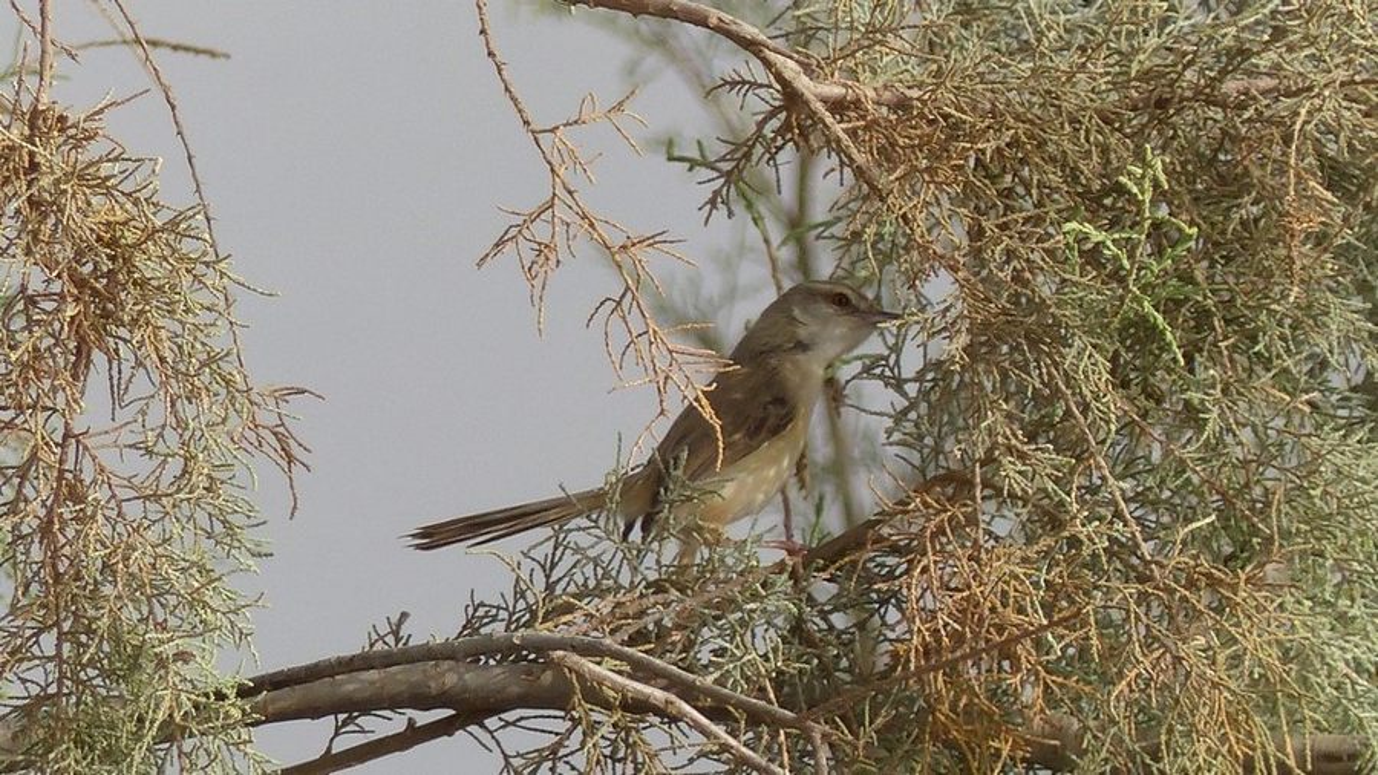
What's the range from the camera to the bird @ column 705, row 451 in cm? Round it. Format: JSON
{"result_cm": 68}
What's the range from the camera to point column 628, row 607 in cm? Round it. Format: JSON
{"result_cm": 58}
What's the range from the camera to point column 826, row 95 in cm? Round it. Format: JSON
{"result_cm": 59}
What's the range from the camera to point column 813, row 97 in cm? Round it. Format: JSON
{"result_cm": 59}
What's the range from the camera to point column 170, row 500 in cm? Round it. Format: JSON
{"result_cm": 54}
